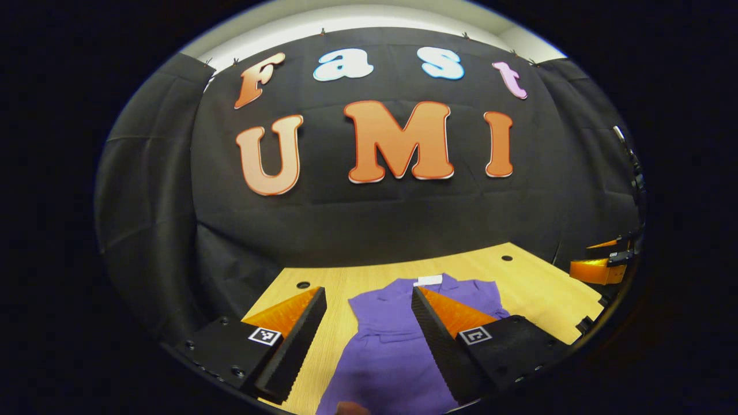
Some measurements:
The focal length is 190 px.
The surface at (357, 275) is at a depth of 0.736 m.
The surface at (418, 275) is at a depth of 0.672 m.
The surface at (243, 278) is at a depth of 0.762 m.
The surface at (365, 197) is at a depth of 0.679 m.
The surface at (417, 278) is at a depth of 0.650 m.
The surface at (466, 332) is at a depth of 0.066 m.
